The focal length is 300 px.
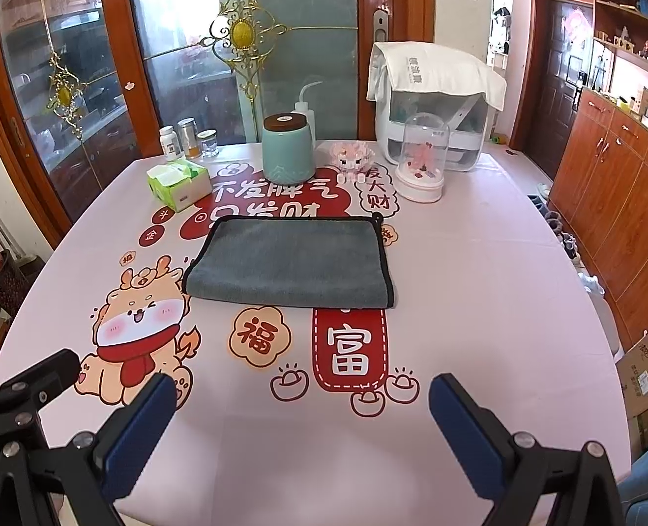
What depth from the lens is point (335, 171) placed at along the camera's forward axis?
0.672 m

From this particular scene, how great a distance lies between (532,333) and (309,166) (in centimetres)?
52.2

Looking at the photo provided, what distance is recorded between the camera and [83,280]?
1.469 ft

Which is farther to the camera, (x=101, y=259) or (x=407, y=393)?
(x=101, y=259)

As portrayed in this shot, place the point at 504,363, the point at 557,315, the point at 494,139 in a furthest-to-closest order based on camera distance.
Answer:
the point at 494,139 > the point at 557,315 > the point at 504,363

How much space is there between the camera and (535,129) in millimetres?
2351

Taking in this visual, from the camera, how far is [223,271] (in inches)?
17.03

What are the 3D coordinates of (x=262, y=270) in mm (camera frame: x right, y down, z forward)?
(-91, 11, 442)

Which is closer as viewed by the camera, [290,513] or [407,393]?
[290,513]

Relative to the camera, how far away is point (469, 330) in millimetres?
375

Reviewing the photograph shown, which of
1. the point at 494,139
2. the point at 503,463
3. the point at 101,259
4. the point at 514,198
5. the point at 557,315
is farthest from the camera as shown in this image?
the point at 494,139

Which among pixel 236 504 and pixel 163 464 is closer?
pixel 236 504

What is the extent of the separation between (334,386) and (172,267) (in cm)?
33.1

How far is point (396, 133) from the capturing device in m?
0.615

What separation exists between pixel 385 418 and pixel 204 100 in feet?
2.925

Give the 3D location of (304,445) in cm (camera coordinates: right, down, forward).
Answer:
(-1.8, 19.4, 27.8)

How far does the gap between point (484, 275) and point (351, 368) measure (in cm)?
27.4

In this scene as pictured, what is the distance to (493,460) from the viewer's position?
61mm

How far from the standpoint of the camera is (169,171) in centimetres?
57.2

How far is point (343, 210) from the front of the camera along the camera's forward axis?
0.561 meters

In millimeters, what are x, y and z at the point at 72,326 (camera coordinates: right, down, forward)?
(-431, 101, 373)

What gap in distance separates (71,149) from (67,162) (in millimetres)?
74

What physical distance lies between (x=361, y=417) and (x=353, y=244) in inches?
10.59
